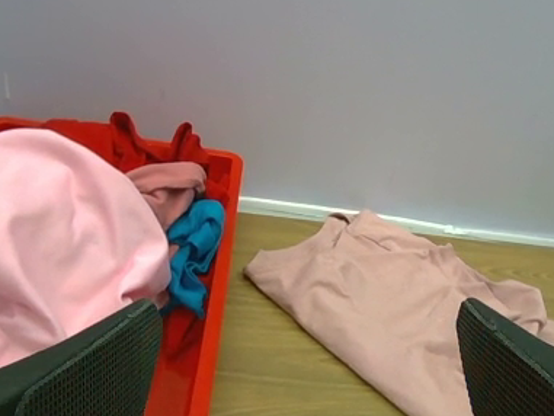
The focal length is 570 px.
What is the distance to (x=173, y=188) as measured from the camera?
0.562 meters

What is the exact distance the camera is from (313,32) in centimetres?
65.1

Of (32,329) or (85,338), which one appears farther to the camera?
(32,329)

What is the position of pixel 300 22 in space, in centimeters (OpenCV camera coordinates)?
(2.7, -20.6, 64.5)

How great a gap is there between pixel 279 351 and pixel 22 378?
0.493 m

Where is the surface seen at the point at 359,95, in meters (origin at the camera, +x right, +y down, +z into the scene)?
(0.101, -0.136, 0.694)

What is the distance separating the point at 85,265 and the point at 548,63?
56.5cm

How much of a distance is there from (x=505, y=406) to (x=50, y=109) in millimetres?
698

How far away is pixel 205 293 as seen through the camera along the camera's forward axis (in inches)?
21.27

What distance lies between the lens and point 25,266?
1.396 feet

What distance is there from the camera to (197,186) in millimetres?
587

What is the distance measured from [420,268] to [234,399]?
11.43 inches

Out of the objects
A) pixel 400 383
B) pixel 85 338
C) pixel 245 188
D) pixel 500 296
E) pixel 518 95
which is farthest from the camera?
pixel 245 188

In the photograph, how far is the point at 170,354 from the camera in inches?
21.23

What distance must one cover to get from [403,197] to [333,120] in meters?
0.156

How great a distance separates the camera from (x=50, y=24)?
65.0 centimetres

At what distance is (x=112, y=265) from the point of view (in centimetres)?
48.3

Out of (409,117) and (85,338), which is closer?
(85,338)

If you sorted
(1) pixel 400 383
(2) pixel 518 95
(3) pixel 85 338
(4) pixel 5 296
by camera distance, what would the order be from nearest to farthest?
(3) pixel 85 338, (4) pixel 5 296, (1) pixel 400 383, (2) pixel 518 95

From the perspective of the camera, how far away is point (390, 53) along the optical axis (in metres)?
0.663

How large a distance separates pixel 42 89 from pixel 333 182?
370 mm

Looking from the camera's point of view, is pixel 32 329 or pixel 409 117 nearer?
pixel 32 329

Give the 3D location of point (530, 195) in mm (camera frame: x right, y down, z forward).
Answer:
(359, -18, 779)
